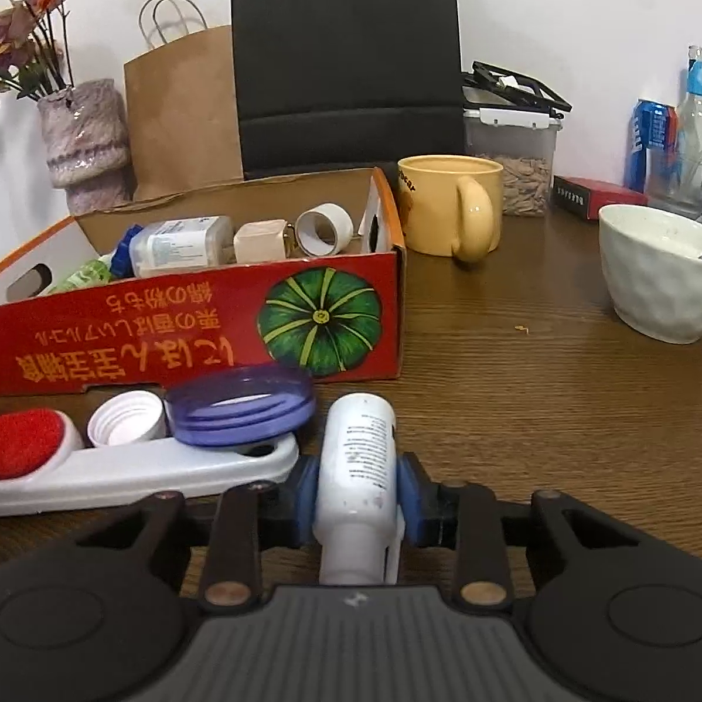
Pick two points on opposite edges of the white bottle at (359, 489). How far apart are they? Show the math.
Physical size ≈ 2.3 cm
Opposite edges: (317, 489), (395, 489)
Size in the image = 395 − 317 = 78 px
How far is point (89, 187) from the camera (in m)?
0.51
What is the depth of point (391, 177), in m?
0.45
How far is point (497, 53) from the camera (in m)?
0.43
